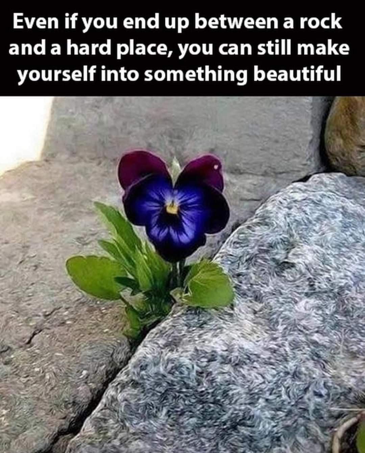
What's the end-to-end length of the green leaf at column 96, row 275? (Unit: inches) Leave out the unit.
1
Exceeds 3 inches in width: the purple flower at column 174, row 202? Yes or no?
no
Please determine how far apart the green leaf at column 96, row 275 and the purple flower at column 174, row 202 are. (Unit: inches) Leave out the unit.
2
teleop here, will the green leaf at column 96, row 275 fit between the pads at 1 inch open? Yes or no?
yes
